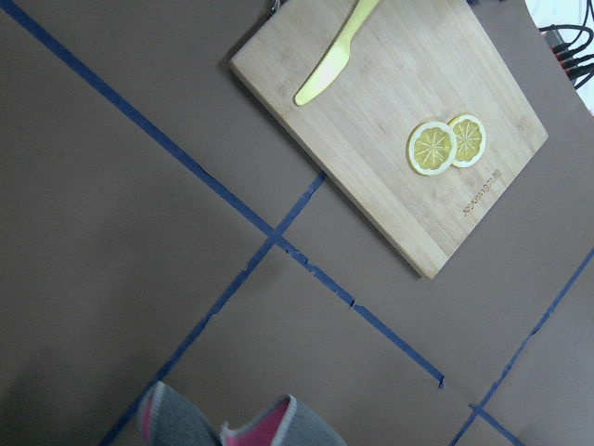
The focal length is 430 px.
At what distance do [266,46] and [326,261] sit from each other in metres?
0.229

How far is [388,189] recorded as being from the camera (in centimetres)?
47.5

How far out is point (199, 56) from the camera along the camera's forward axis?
1.307 feet

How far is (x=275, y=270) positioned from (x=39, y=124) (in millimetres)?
255

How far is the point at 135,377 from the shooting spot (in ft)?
1.403

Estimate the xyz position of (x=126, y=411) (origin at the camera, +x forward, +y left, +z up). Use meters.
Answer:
(0.430, 0.170, -0.185)

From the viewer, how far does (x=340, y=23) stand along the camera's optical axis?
424mm

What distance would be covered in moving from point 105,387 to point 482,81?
0.517 meters

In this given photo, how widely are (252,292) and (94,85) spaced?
0.804 ft

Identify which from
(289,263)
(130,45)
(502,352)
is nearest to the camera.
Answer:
(130,45)

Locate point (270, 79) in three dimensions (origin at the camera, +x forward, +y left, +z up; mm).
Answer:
(410, 26, 139)

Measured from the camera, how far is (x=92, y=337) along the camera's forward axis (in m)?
0.407

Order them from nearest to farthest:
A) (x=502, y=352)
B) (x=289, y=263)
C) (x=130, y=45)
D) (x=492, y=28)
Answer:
(x=130, y=45) < (x=289, y=263) < (x=492, y=28) < (x=502, y=352)

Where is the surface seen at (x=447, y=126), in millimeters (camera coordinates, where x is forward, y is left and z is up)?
(479, -167, 109)

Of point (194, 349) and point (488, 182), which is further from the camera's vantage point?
point (488, 182)

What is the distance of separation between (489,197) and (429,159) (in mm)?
106

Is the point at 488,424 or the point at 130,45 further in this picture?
the point at 488,424

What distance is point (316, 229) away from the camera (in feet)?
1.540

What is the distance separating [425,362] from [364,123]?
0.315 metres

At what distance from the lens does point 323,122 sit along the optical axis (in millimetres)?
435

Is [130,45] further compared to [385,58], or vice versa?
[385,58]

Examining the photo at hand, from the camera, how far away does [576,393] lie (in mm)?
671

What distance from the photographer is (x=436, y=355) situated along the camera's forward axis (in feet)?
1.829
